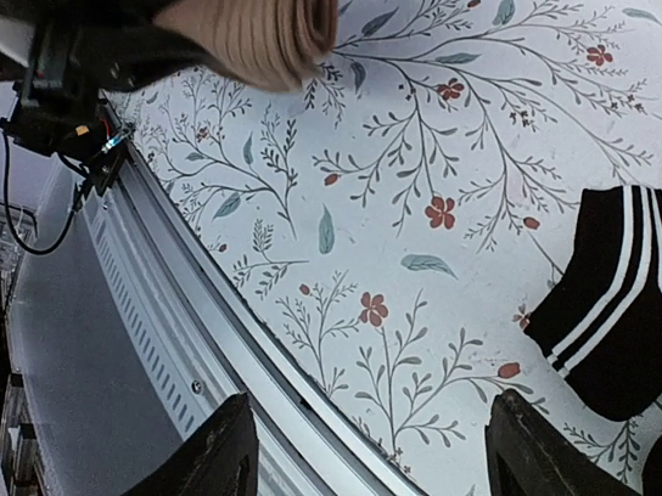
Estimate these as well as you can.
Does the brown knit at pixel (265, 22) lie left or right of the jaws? Left
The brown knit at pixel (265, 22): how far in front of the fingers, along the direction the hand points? ~10.3 cm
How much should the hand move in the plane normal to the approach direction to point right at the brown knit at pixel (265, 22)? 4.0 cm to the left / 8.7 cm up
